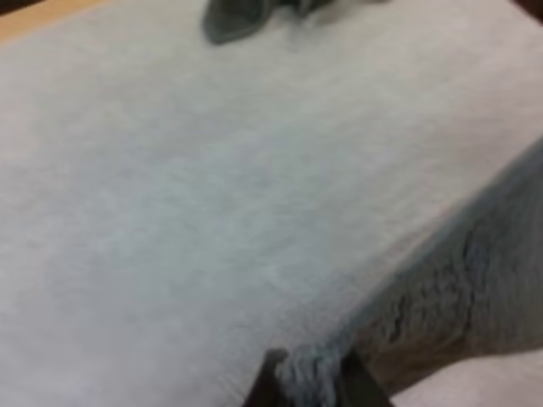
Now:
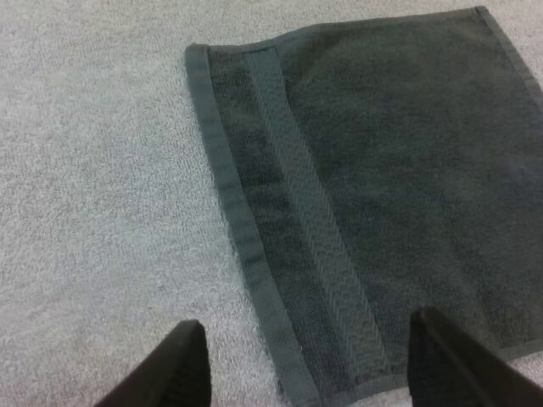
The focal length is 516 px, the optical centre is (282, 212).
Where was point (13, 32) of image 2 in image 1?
out of view
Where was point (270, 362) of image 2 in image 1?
out of view
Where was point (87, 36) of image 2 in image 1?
out of view
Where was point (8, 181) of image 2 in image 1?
out of view
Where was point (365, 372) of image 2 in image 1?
out of view
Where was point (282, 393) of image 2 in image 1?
out of view
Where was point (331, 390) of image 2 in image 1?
out of view
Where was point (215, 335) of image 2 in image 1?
out of view
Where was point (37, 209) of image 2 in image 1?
out of view
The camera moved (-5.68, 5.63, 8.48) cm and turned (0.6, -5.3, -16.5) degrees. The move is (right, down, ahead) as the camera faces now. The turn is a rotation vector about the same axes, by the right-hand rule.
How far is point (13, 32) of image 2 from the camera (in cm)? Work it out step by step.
Match in image 1: out of view, so can't triangulate
Estimated depth ≈ 38.9 cm
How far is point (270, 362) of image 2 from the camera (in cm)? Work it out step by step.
Match in image 1: out of view, so can't triangulate
Estimated depth ≈ 30.6 cm
